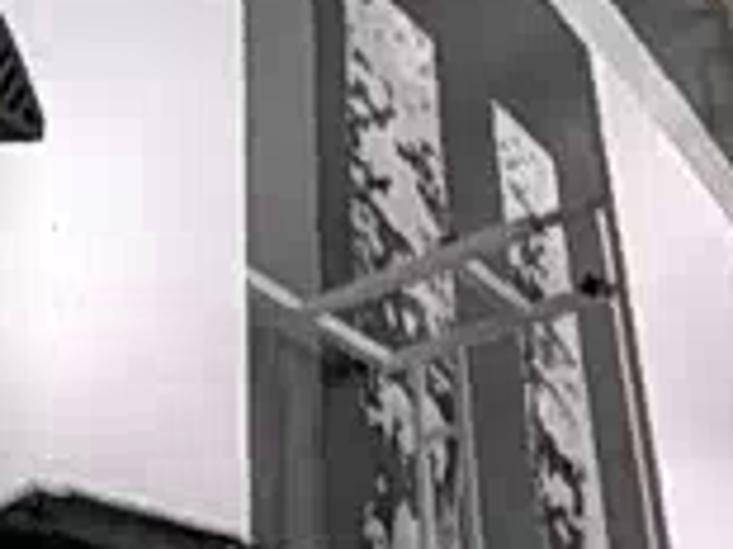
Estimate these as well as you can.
Let me check the distance from the surface at (508, 456) to the surface at (532, 300).
A: 0.57 m
B: 2.17 m
C: 1.11 m
Answer: A
Let me know the depth of the surface at (508, 456).
A: 2.43 m
B: 4.26 m
C: 13.13 m
D: 7.48 m
Answer: A
What is the true 3D distance from the surface at (305, 286) to the surface at (390, 489)?
A: 1.88 m
B: 0.90 m
C: 0.43 m
D: 0.21 m
Answer: C
distance from the surface at (479, 182) to the surface at (555, 196)?
A: 0.33 m
B: 0.54 m
Answer: B
Which one is more in the foreground, the surface at (44, 518) or the surface at (555, 196)?
A: the surface at (555, 196)
B: the surface at (44, 518)
Answer: B
At what distance from the camera does the surface at (305, 286) appear?
A: 3.28 m
B: 5.51 m
C: 9.25 m
D: 1.96 m
Answer: D
Which of the surface at (390, 489) or the surface at (532, 300) is the shorter distance from the camera?
A: the surface at (532, 300)
B: the surface at (390, 489)
Answer: B
